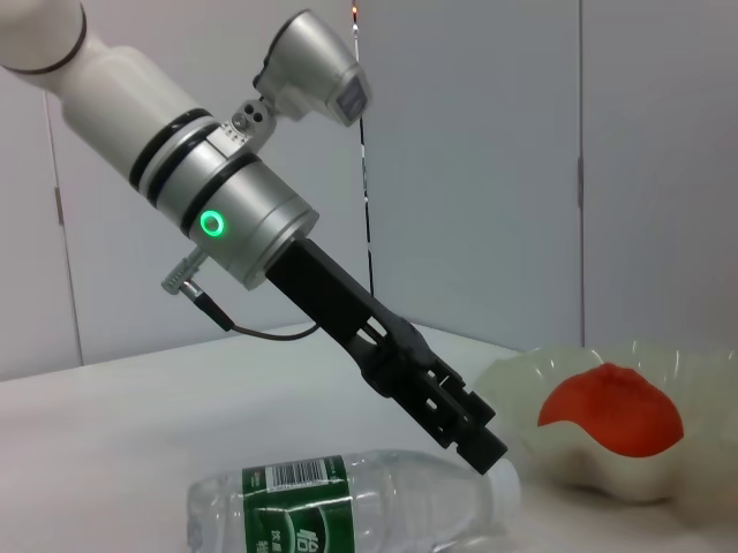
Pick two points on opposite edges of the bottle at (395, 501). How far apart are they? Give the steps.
Physical span ≈ 17.3 cm
Edges: (188, 501), (519, 501)
Span in the image = 519 - 188 = 331 px
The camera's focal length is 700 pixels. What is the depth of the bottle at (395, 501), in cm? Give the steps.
Distance from the camera = focal length · physical span / span in the image = 700 · 17.3 / 331 = 36.6 cm
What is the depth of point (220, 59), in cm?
84.1
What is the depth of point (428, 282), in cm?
89.2
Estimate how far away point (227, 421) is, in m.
0.609
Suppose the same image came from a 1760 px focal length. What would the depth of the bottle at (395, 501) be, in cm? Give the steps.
Distance from the camera = focal length · physical span / span in the image = 1760 · 17.3 / 331 = 92.0 cm
